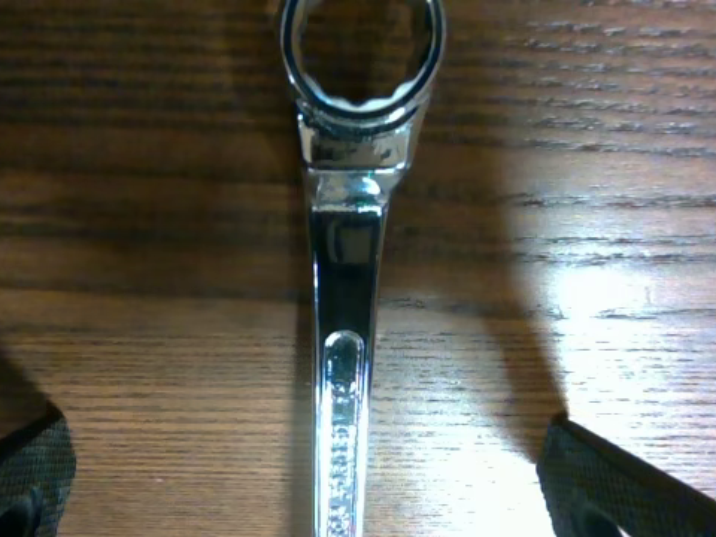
Give me the side offset to the silver wrench, measured from the fingertips. Report lengths in mm. A rough figure will do. Answer: right by 7 millimetres
My camera shows the silver wrench; should I move up or down in this frame to point straight at it? Answer: up
